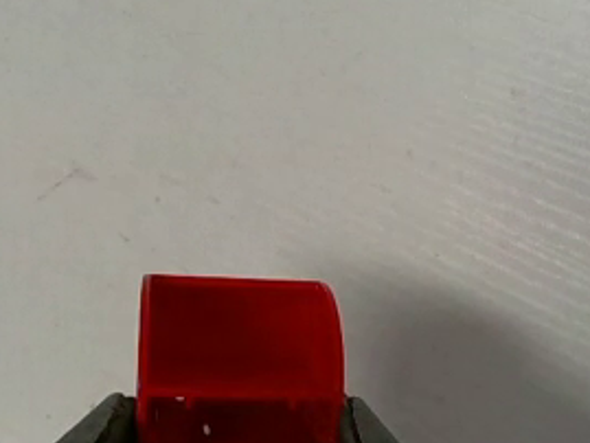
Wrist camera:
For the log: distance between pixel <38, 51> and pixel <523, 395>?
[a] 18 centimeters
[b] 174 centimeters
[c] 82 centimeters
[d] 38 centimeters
[a] 18 centimeters
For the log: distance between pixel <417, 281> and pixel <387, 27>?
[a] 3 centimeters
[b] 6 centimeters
[b] 6 centimeters
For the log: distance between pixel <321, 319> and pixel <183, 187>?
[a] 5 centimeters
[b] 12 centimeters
[b] 12 centimeters
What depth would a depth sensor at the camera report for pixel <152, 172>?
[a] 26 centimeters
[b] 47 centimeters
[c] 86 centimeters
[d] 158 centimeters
[a] 26 centimeters
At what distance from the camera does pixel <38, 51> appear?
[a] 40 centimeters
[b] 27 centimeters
[b] 27 centimeters
